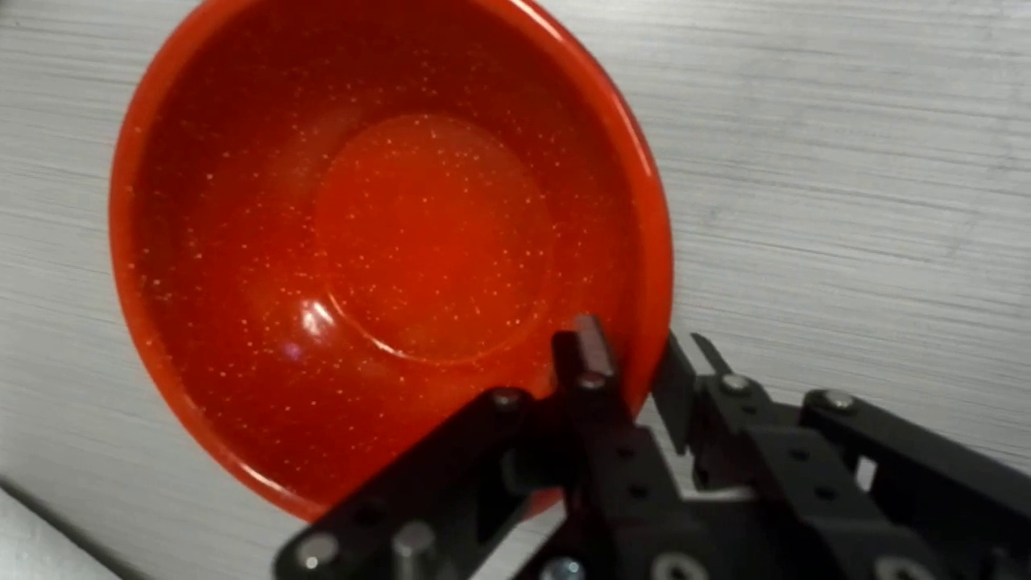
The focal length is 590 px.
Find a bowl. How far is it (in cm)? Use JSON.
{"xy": [436, 234], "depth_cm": 20.4}
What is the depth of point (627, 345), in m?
0.158
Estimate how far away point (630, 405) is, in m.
0.156
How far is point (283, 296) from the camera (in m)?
0.206
